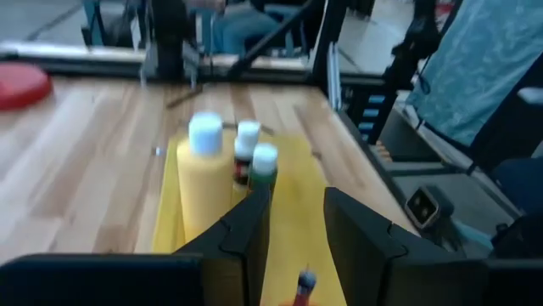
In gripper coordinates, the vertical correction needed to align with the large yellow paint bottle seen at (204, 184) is 4.8 cm down.
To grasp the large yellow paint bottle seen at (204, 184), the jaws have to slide left.
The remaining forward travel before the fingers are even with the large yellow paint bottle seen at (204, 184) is 11.5 cm.
